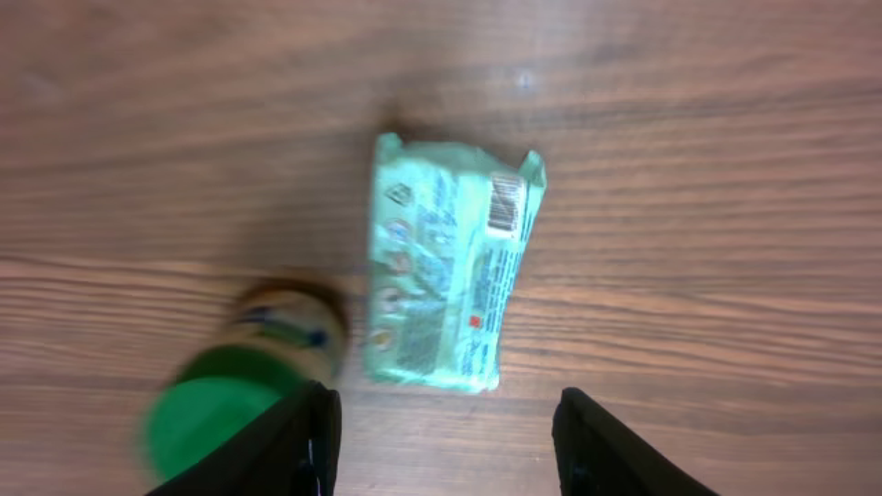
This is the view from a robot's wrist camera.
* **the teal packet at (x=455, y=211) width (real) (cm):** 6.8
* **distance from camera to the teal packet at (x=455, y=211) (cm):** 20.1
* **the teal packet at (x=455, y=211) max extent (cm):** 11.4
